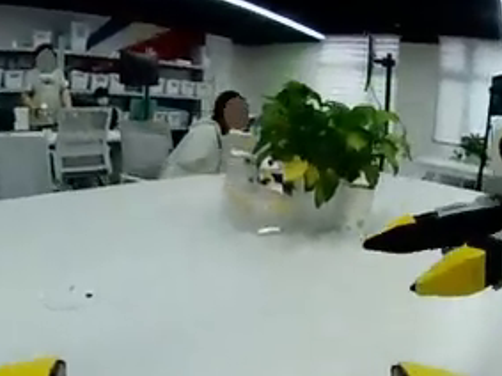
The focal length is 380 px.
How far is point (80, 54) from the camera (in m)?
5.214
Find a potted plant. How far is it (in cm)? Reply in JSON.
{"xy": [332, 146], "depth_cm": 78.4}
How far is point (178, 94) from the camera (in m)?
5.546
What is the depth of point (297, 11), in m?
5.044
